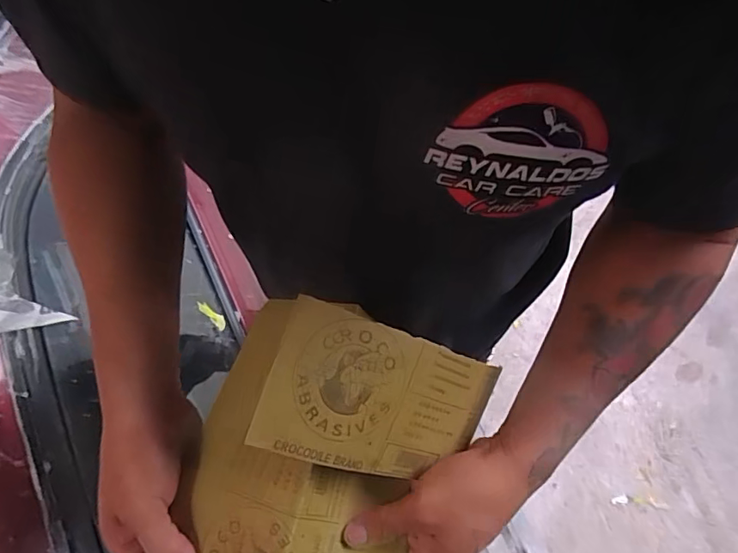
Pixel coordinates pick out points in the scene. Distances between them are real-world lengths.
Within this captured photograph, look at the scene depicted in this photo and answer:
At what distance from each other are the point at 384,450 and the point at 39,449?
0.474 m

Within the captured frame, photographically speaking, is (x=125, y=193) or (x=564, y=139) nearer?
(x=564, y=139)

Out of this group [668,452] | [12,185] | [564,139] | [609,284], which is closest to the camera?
[564,139]

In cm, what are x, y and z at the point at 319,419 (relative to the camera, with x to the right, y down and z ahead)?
(-3.0, 8.6, 30.4)

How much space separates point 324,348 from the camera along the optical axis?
309 mm

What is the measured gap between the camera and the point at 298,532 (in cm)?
31.6

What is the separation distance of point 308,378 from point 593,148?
0.645 ft

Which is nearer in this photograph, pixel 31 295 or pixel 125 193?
pixel 125 193

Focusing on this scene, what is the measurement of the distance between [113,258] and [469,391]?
0.274m

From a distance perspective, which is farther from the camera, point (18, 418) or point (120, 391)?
point (18, 418)

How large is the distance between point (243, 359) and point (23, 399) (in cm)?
38.4

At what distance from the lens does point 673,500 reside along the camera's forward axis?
2.040 metres

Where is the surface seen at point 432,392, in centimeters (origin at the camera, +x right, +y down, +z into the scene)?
(4.2, 7.8, 33.8)

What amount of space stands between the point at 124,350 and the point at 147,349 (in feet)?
0.049

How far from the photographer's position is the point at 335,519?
34.2 centimetres

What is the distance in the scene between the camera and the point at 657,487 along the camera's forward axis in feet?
6.632

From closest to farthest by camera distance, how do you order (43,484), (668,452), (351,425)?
(351,425)
(43,484)
(668,452)

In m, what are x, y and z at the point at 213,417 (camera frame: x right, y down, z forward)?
(-0.111, 0.101, 0.363)

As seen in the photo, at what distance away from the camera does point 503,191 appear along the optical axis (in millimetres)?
234

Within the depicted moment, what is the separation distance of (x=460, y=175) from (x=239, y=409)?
0.767 feet

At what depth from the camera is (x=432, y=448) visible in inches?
13.76

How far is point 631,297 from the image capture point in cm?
33.5

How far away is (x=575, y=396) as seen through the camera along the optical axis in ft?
1.102
